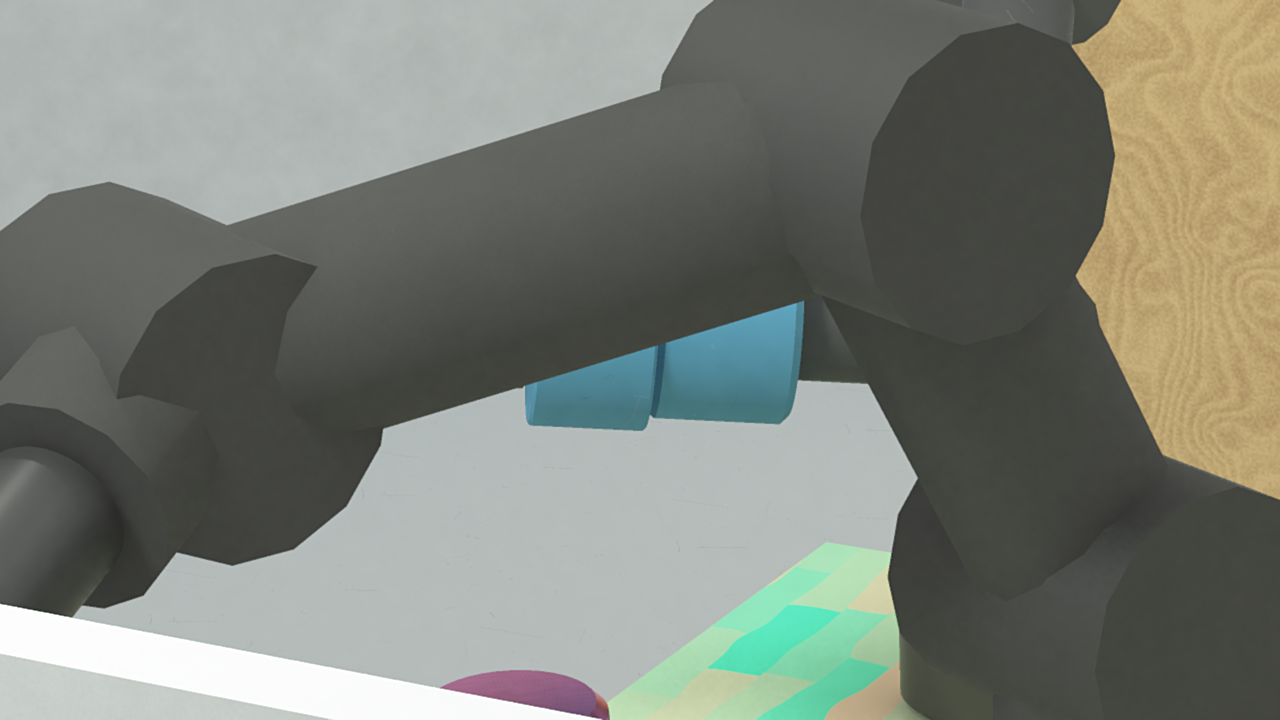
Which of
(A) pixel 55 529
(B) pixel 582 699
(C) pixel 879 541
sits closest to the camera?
(A) pixel 55 529

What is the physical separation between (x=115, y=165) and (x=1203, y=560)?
3153mm

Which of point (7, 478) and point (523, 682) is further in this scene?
point (523, 682)

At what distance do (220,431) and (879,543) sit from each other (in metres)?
2.614

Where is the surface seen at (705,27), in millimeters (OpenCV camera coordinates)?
(19, -94, 1179)

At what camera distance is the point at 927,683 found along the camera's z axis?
5.409 ft

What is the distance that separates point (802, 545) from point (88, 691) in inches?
117.15

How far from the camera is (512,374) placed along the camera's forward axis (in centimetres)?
117.2

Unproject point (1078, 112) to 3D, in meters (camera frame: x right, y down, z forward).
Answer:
(0.121, -0.068, 1.147)

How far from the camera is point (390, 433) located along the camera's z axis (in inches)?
160.60

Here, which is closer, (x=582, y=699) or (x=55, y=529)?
(x=55, y=529)

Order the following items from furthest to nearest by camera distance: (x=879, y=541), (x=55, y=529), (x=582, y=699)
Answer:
1. (x=879, y=541)
2. (x=582, y=699)
3. (x=55, y=529)

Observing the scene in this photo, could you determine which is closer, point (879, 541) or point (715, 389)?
point (715, 389)

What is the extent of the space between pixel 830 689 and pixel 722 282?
56.3cm

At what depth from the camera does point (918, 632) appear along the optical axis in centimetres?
127.8

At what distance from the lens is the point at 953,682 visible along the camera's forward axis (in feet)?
5.382

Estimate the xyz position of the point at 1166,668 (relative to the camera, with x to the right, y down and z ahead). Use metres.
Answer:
(0.155, 0.091, 1.220)

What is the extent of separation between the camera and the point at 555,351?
1166 millimetres

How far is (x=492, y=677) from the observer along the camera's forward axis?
1406mm

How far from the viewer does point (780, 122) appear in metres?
1.139

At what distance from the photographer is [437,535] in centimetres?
380.9

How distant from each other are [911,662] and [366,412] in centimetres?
52.6
